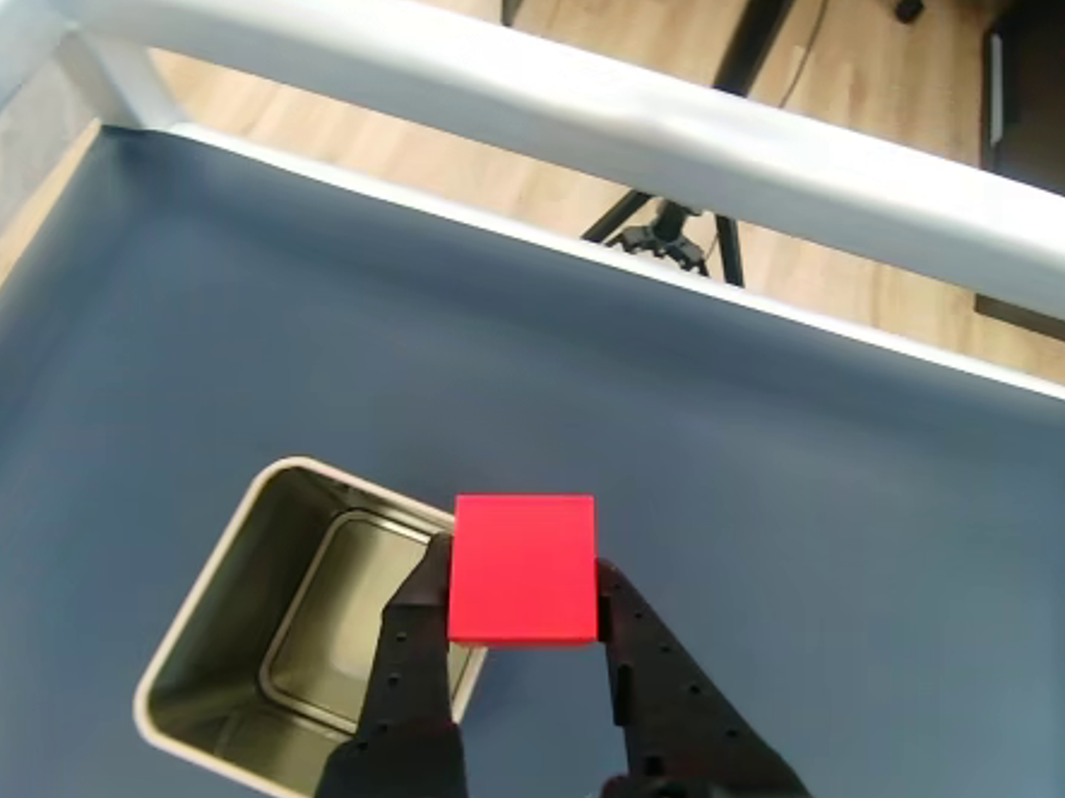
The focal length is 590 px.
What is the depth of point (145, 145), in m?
0.296
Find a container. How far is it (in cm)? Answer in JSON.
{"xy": [251, 633], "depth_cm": 21.0}
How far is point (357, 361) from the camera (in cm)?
27.3
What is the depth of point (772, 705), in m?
0.244
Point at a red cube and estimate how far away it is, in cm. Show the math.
Pixel: (525, 568)
Edge pixels: (522, 496), (522, 645)
Span in the image = 645 - 496 = 149 px
Actual span ≈ 3.2 cm
Depth = focal length × actual span / span in the image = 590 × 3.2 / 149 = 12.7 cm
